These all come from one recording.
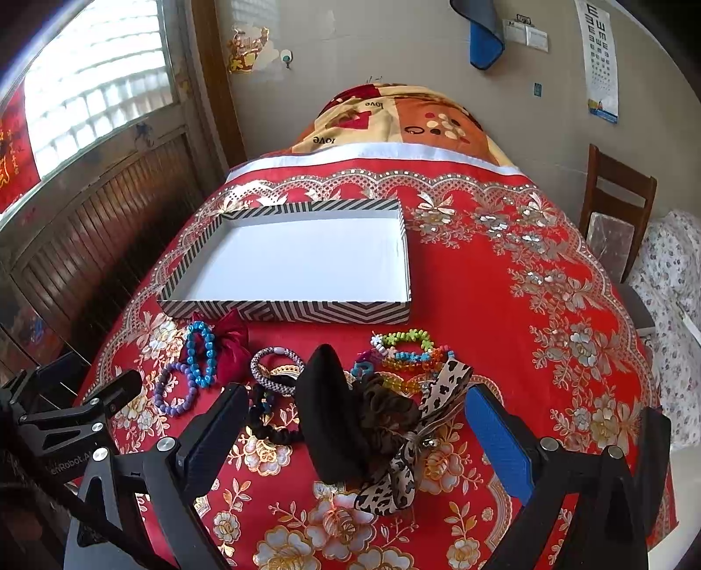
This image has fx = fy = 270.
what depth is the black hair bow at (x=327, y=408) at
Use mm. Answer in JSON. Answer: {"estimate_mm": 194}
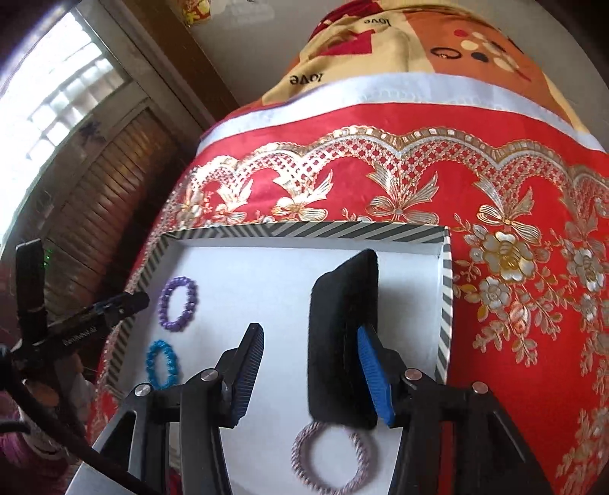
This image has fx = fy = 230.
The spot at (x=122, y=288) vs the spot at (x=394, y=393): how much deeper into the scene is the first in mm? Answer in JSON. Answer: {"estimate_mm": 359}
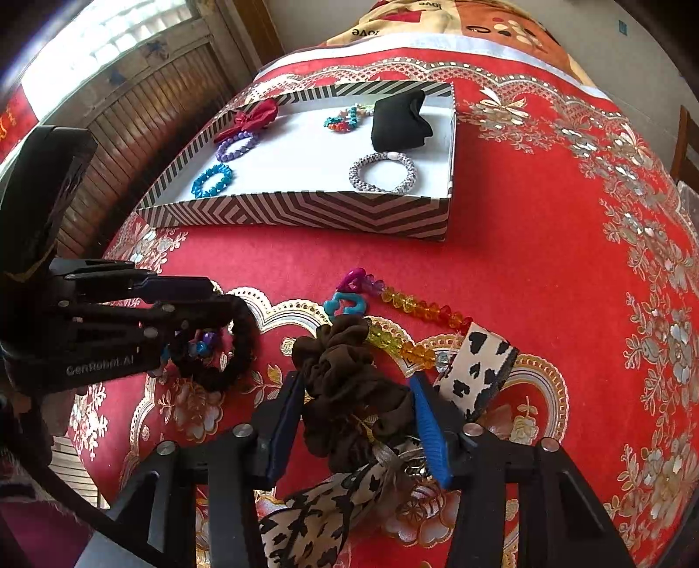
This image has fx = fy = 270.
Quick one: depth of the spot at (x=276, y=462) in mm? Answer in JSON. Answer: {"estimate_mm": 68}
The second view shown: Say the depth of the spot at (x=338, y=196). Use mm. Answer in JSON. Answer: {"estimate_mm": 227}
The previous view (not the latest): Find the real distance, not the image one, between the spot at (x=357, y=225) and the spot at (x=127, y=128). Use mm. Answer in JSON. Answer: {"estimate_mm": 585}
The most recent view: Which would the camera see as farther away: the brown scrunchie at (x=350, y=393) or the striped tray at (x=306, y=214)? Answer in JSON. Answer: {"estimate": "striped tray"}
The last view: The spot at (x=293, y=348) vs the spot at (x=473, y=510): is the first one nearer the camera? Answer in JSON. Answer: {"estimate": false}
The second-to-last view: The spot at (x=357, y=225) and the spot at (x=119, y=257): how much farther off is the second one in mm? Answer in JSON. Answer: {"estimate_mm": 255}
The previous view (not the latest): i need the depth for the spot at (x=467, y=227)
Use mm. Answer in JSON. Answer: {"estimate_mm": 163}
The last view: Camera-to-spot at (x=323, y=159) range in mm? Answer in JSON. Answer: {"estimate_mm": 224}
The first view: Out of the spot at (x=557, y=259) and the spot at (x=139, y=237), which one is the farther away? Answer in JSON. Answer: {"estimate": "spot at (x=139, y=237)"}
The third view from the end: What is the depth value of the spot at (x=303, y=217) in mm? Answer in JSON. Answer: {"estimate_mm": 438}
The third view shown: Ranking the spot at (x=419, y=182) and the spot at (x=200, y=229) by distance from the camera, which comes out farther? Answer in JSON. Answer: {"estimate": "spot at (x=200, y=229)"}
